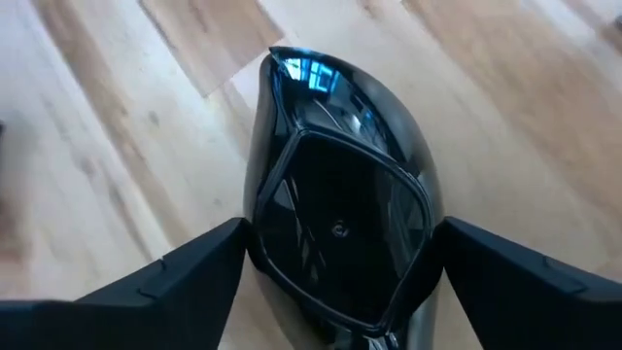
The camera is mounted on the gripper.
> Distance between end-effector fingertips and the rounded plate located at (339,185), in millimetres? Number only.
26
